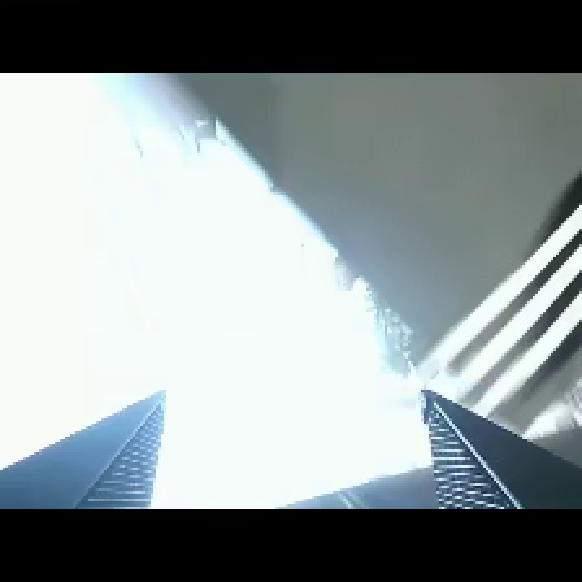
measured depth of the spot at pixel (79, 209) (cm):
27.1
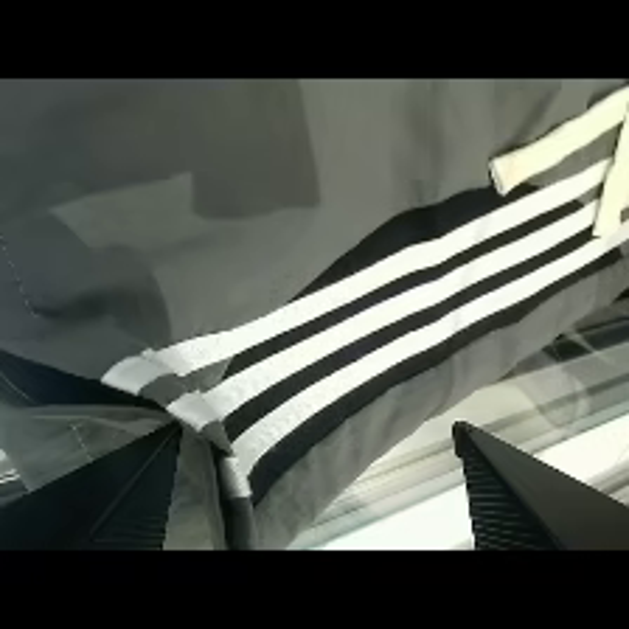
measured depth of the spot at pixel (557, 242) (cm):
32.9
